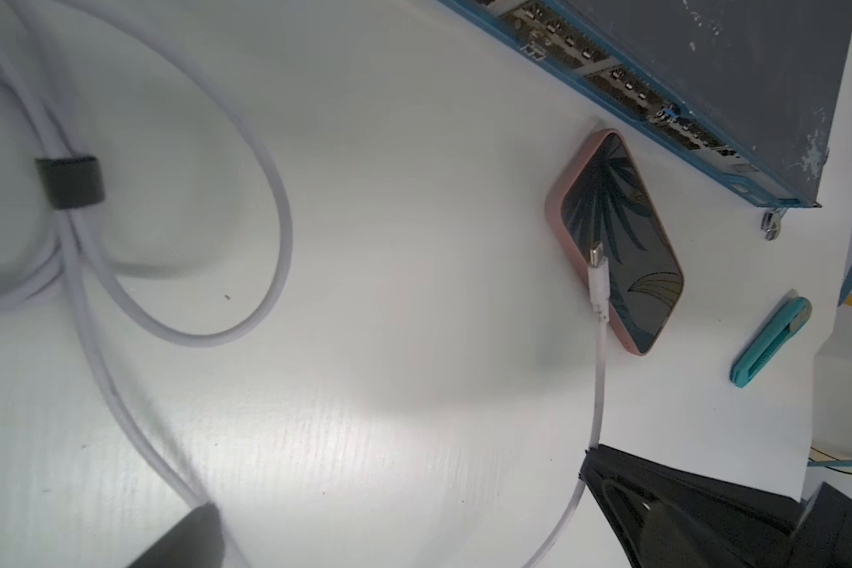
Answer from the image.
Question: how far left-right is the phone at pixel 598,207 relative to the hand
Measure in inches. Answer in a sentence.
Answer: The left/right displacement of the phone at pixel 598,207 relative to the tool tip is 4.1 in right.

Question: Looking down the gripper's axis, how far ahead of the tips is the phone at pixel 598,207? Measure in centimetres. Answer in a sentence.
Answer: The forward distance from the fingertips along the approach axis to the phone at pixel 598,207 is 19.9 cm.

